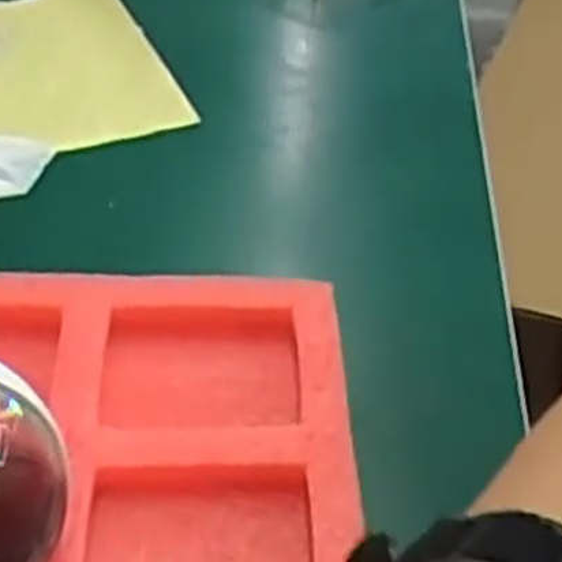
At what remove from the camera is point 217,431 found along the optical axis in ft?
1.090

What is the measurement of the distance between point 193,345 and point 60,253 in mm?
131

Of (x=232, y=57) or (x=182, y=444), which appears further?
(x=232, y=57)

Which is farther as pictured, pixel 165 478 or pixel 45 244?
pixel 45 244

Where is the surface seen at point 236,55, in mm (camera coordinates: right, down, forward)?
(-23, -118, 563)

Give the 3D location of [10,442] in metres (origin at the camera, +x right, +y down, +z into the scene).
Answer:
(-0.069, 0.041, 0.277)

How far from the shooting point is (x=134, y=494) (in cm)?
32.8

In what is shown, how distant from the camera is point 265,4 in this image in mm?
627

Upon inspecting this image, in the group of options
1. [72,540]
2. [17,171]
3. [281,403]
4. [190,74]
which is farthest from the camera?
[190,74]

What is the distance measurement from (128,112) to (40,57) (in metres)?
0.065

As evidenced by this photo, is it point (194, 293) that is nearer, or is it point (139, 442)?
point (139, 442)

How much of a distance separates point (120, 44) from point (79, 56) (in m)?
0.023

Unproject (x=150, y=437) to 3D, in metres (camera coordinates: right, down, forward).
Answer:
(-0.040, 0.047, 0.331)

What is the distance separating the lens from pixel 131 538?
319 millimetres

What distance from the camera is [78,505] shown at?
0.316 m

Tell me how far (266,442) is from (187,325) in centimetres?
6.4

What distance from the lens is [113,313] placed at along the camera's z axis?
0.373 meters

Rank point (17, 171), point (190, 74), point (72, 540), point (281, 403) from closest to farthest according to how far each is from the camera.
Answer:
point (72, 540) → point (281, 403) → point (17, 171) → point (190, 74)

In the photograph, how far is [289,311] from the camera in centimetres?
37.4

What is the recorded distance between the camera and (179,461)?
32.5 cm

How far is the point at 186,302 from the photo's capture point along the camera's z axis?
378 millimetres

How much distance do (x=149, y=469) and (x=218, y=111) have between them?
23.3 centimetres

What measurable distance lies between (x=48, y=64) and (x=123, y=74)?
0.040 m
